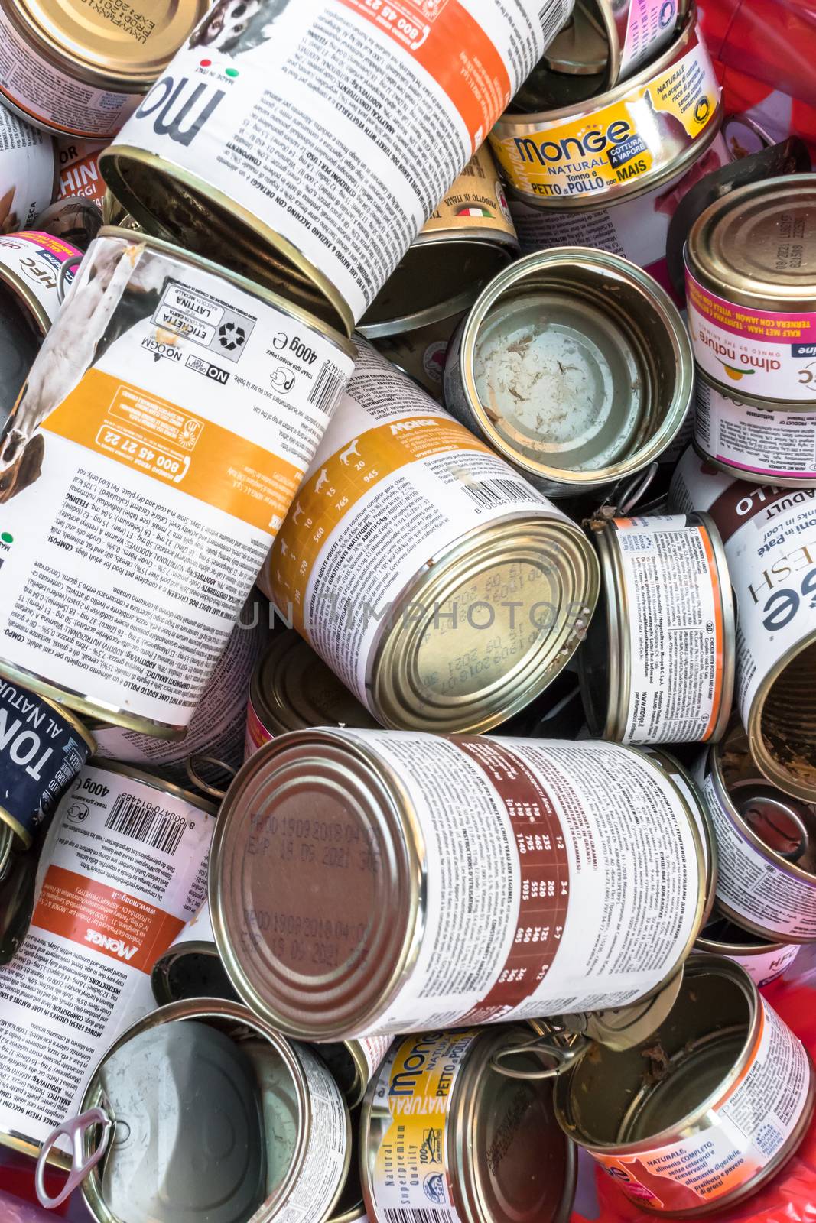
Report the point-to-point distance between the can rim near (238,215) and the tin can near (452,880). [millimetres] Just the number.

158

What is the maximum extent of the tin can near (452,880)? [millimetres] Just the number.

114

From where this photo was taken, how far away is the can rim near (238,215)? [millimetres] Just the number.

361

Tell me how long the can rim near (238,215) is, end to end. [millimetres] Just the number.

72

Is the breadth of the tin can near (452,880) smaller than 100 mm? (yes/no)

yes

Width of the open can near (573,370) please. [millimetres] Just the number.

72

Any idea how wide the label with orange stripe near (669,630) is? [millimetres] Just the number.

27

Tell me which of the pull tab ring near (76,1153) and the open can near (573,370) is more distant from the lens.

open can

